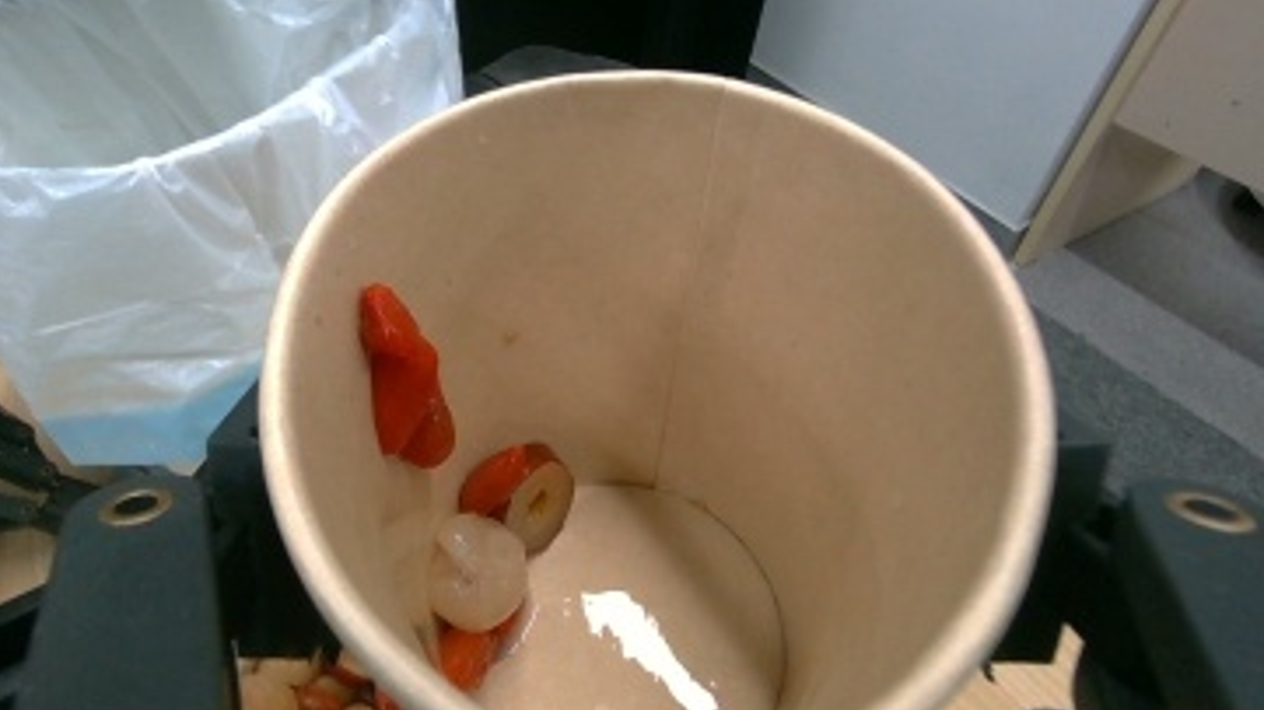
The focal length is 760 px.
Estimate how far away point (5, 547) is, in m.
0.399
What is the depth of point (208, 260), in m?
0.252
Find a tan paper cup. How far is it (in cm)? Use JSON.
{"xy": [712, 295], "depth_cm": 12.5}
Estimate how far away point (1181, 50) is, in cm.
113.1
